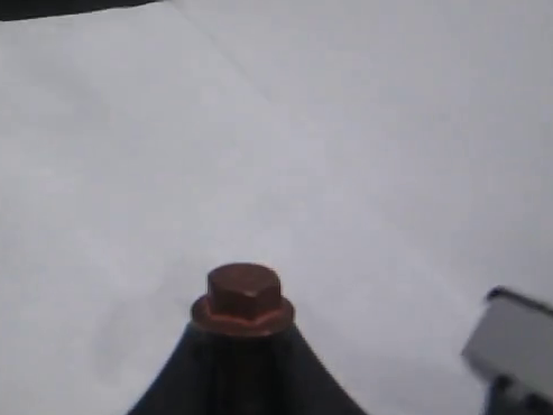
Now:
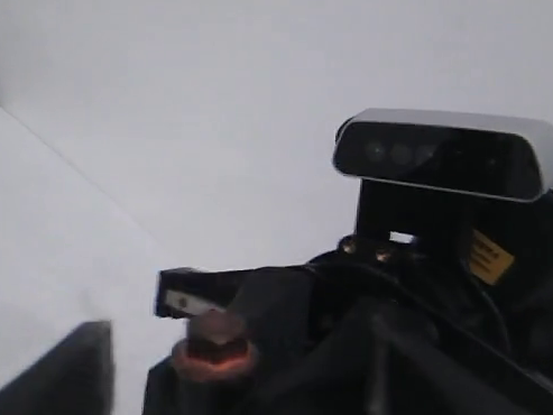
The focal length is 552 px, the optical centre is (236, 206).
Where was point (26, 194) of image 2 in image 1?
[202, 110]
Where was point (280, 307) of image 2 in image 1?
moved
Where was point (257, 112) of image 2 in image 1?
out of view
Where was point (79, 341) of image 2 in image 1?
on the gripper
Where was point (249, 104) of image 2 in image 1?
out of view
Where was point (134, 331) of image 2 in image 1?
[321, 276]
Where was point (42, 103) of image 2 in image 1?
out of view
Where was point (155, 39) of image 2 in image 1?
out of view
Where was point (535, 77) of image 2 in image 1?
out of view
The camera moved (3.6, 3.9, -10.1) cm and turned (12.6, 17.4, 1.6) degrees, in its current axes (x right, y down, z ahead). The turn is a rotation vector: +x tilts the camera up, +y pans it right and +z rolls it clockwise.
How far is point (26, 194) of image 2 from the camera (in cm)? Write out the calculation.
Match in image 1: (202, 110)
Lens distortion: small
With the camera's turn undone = (202, 110) rotated by (-12.6, -17.4, -1.6) degrees = (25, 234)
Disparity in y = 234 − 194 = 40 px
Pixels from centre = 234 − 206 = 28 px
Depth = (focal length × move down − pixels from centre × move ahead) / disparity = (552 × 3.9 − 28 × (-10.1)) / 40 = (2152.8 − (-282.8)) / 40 = 2435.6 / 40 = 60.9 cm
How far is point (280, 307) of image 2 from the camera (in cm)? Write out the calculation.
Match in image 1: it moved, so can't triangulate
Depth by eye ≈ 17.8 cm
